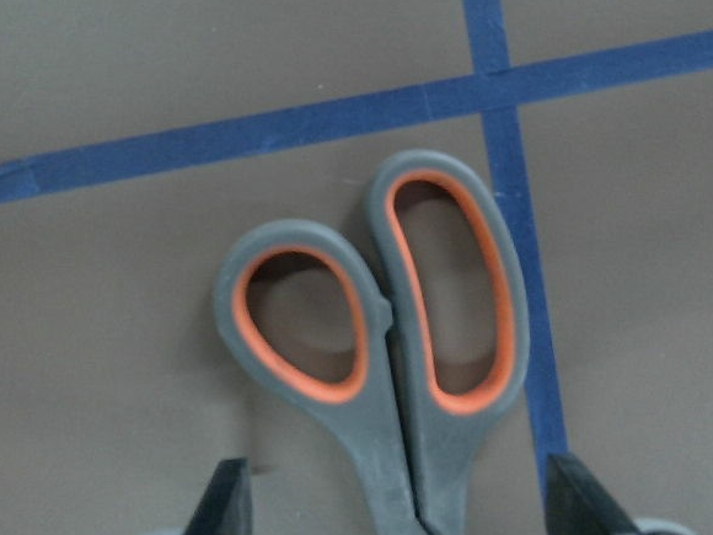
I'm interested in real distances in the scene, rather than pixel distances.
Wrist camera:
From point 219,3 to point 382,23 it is 4.2 cm.
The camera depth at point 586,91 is 15.6 cm.
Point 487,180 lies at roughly 15.5 cm from the camera.
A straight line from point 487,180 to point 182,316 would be 8.9 cm long.
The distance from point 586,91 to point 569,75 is 0.6 cm.
